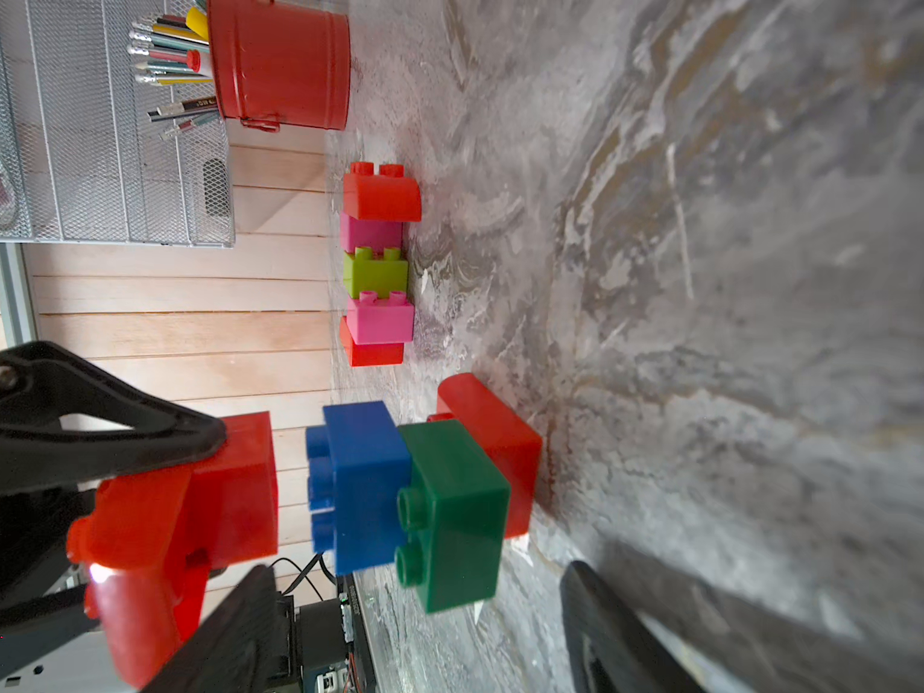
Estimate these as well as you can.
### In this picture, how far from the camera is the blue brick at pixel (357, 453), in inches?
3.9

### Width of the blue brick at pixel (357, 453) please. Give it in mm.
24

